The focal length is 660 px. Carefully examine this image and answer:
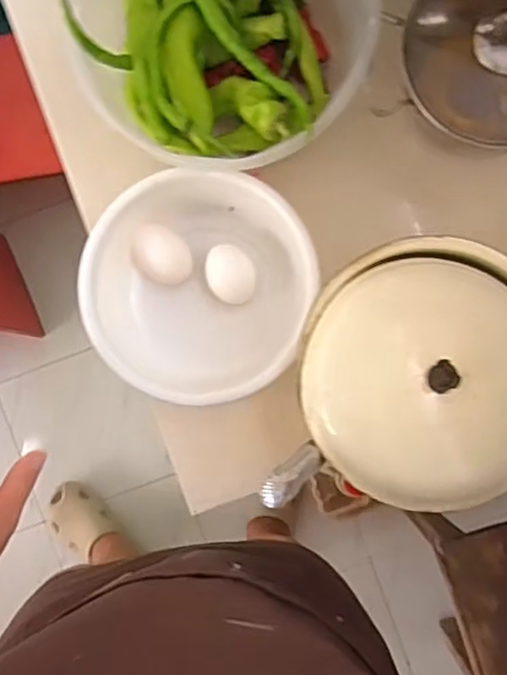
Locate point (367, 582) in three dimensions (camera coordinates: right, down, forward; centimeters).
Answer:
(23.5, 50.7, 131.7)

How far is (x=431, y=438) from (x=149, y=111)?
354 mm

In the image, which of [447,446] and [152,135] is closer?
[447,446]

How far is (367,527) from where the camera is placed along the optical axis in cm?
131.9

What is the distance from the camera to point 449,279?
0.497 metres

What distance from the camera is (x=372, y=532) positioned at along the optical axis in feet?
4.316

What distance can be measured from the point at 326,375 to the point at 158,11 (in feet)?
1.062

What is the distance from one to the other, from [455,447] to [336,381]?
0.098 m

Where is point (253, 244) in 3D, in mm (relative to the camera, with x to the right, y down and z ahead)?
(0, -81, 595)

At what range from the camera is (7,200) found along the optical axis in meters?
1.360

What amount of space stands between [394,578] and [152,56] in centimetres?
110.4

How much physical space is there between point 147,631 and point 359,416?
0.726 ft

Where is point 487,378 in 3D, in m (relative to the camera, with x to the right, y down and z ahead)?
(0.170, 0.031, 0.477)

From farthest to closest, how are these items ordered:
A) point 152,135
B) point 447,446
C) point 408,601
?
point 408,601, point 152,135, point 447,446

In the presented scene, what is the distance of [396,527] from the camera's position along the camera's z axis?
51.48 inches

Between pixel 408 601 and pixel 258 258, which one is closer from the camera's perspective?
pixel 258 258

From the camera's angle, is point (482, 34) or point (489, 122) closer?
point (482, 34)

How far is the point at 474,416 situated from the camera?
0.473 m

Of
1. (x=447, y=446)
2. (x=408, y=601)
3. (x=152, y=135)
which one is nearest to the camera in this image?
(x=447, y=446)

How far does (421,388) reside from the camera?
475 millimetres

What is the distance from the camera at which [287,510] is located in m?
1.292

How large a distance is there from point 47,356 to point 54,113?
33.28 inches

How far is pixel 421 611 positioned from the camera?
128.9cm
